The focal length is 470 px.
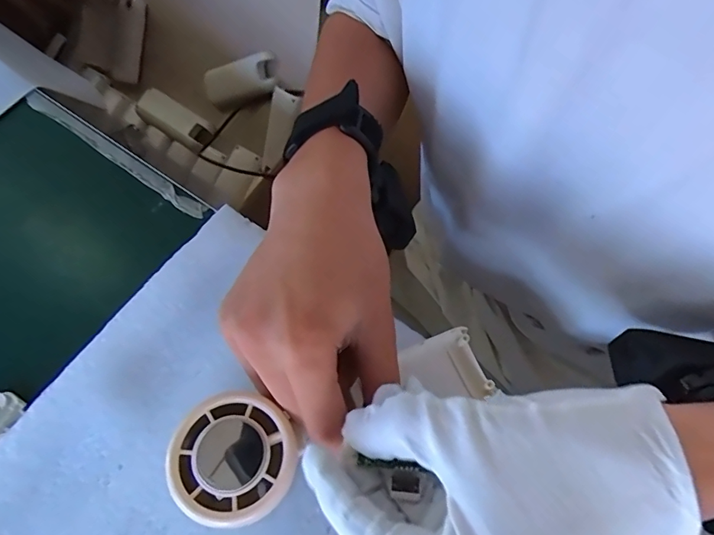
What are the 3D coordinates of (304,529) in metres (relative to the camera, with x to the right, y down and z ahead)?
(-0.027, 0.134, 0.239)

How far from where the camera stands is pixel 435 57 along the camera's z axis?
11.00 inches

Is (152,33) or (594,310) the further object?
(152,33)

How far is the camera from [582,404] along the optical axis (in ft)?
0.536

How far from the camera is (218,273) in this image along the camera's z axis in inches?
11.72

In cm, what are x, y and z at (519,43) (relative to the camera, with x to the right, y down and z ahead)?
(7.2, -9.9, 20.8)

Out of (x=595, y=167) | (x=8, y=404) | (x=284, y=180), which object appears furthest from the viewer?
(x=8, y=404)

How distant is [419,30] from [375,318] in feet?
0.596

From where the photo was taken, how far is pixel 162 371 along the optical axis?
0.271 meters

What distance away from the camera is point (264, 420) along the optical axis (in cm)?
21.4

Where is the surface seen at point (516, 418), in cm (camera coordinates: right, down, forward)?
(5.6, 5.3, 16.4)

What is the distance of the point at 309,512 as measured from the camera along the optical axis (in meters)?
0.242

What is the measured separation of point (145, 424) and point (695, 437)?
0.838 ft

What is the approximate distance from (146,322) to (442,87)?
23.0 centimetres

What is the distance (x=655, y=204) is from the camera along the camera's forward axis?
208 millimetres

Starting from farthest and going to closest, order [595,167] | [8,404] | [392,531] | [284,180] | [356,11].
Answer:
[356,11] → [8,404] → [284,180] → [595,167] → [392,531]

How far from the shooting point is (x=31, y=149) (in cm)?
36.3

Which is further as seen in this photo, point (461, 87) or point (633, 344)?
point (461, 87)

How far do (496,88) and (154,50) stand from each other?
1.778 ft

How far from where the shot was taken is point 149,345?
281mm

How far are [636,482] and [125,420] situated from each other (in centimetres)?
24.6

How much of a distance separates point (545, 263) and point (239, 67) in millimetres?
411

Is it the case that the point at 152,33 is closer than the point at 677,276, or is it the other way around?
the point at 677,276
